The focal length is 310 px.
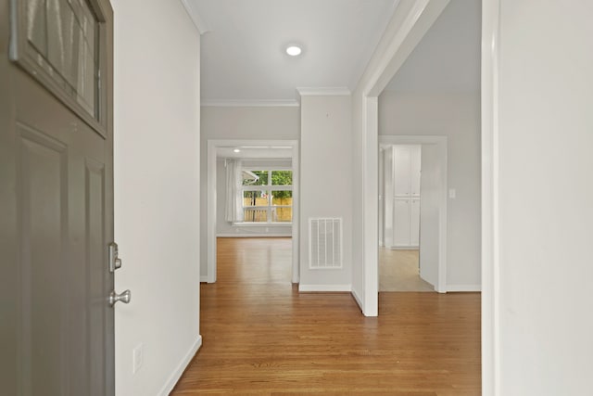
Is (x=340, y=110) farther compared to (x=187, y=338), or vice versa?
(x=340, y=110)

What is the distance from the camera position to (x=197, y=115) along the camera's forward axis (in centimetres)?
241

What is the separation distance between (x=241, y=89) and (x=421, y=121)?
7.56 feet

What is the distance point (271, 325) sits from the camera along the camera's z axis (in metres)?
2.81

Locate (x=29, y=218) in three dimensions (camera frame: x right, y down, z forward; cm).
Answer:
(-54, 4, 63)

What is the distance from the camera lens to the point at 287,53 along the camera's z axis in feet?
9.36

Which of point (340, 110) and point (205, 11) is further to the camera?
point (340, 110)

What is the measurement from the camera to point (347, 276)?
3.92 meters

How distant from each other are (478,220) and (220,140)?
11.7ft

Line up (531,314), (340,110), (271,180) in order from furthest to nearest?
(271,180) > (340,110) > (531,314)

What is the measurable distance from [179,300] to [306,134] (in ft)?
8.37

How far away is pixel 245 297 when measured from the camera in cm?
366

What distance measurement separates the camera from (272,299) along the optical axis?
11.8 ft

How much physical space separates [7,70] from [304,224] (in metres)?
3.49

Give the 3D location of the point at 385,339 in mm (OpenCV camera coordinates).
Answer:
(733, 1161, 2529)

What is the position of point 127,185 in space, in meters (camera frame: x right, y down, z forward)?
(-0.73, -0.06, 1.34)

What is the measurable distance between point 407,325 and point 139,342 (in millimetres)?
2286

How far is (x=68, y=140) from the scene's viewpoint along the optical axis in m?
0.80

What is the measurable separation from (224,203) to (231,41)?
7039 millimetres

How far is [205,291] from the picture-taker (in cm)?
390

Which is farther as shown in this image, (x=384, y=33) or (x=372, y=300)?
(x=372, y=300)

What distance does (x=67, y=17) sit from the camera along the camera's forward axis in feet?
2.72

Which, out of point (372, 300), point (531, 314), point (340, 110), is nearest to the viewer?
point (531, 314)
